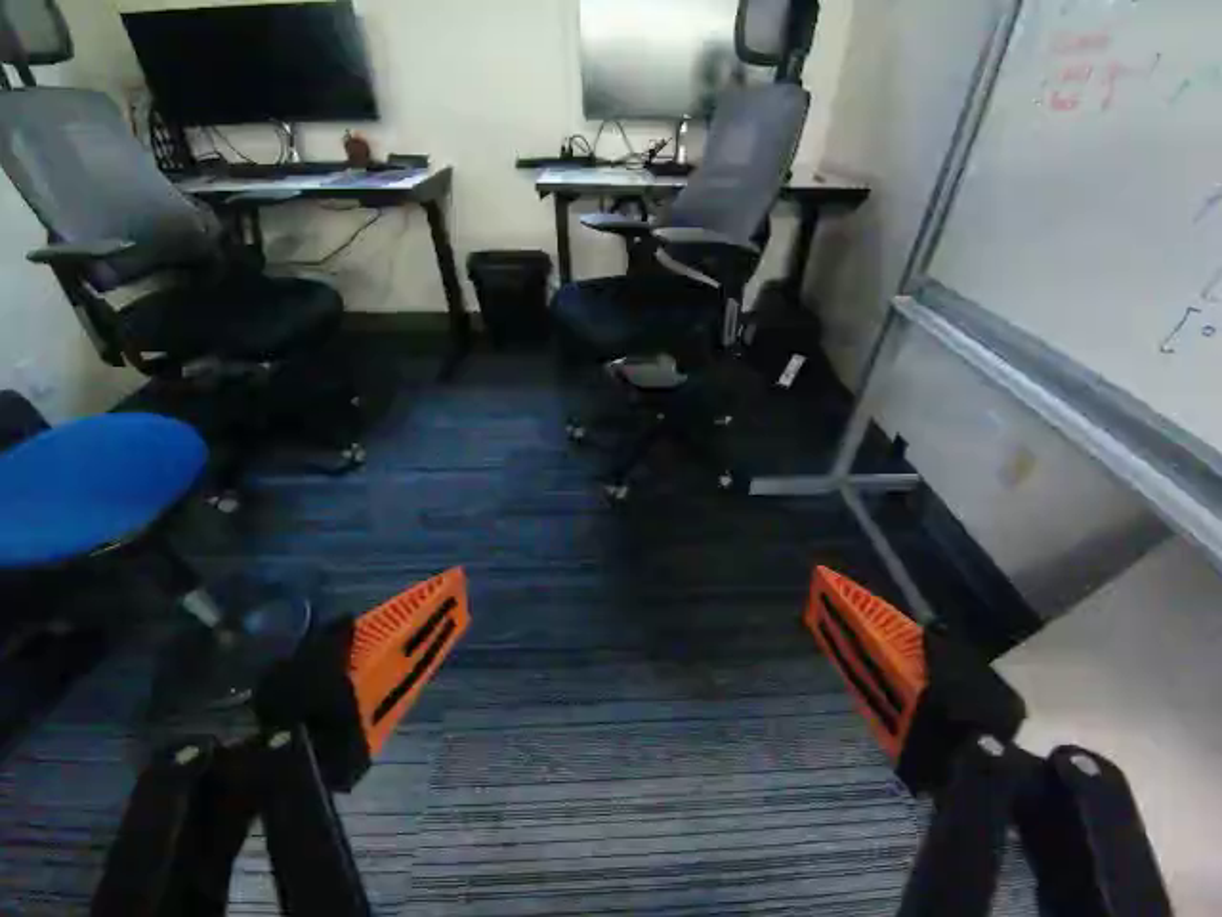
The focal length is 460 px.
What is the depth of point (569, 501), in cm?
149.6
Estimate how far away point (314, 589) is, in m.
1.213
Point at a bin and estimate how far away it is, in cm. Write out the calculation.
Position in the image: (508, 293)
Edges: (508, 251), (508, 344)
Apparent size = 344 − 251 = 93 px
Actual size ≈ 43.9 cm
Distance = focal length × actual size / apparent size = 460 × 43.9 / 93 = 217.1 cm
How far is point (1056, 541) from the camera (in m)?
1.013
